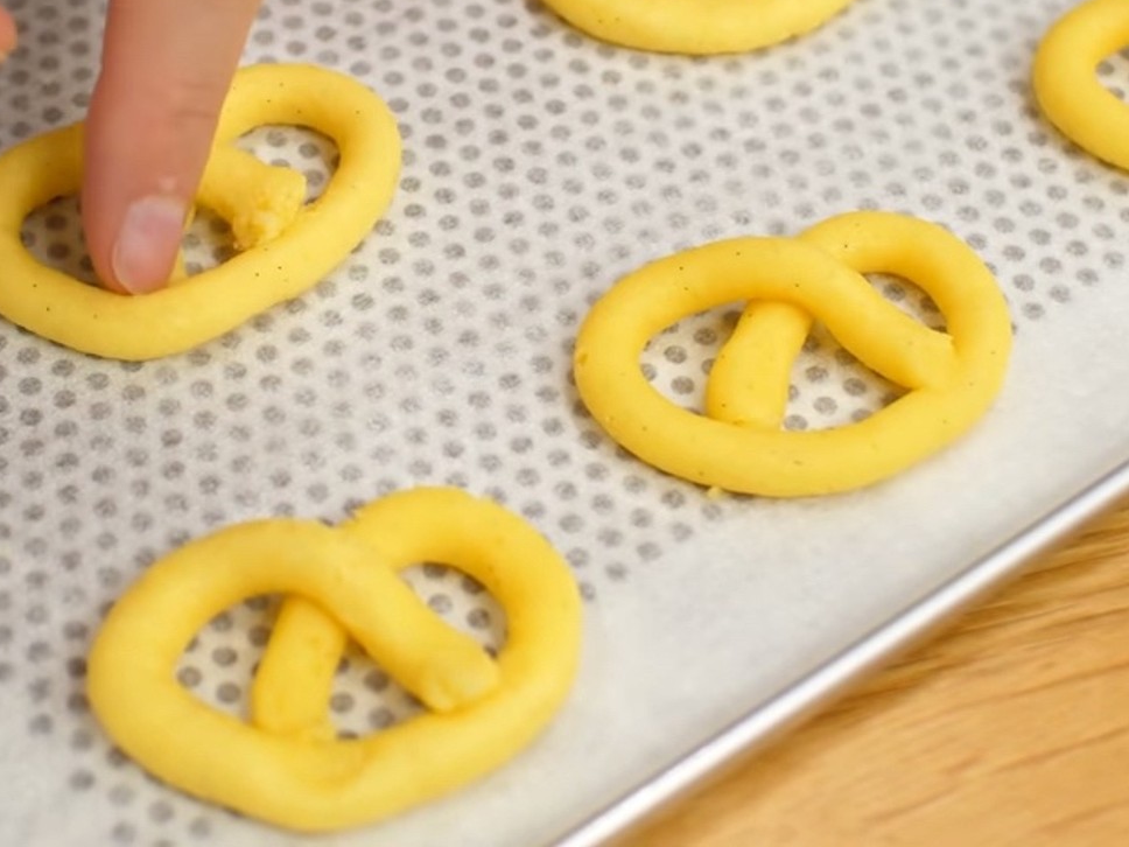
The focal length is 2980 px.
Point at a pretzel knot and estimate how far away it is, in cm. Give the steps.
Pixel: (313, 646)
Opposite edges: (91, 706), (580, 613)
Size in pixels = √((580 - 91)² + (706 - 613)²) = 498 px
True size ≈ 6.2 cm
Depth = focal length × true size / size in pixels = 2980 × 6.2 / 498 = 37.1 cm
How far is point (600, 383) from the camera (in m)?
0.40
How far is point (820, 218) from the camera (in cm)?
43.2
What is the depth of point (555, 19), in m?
0.46
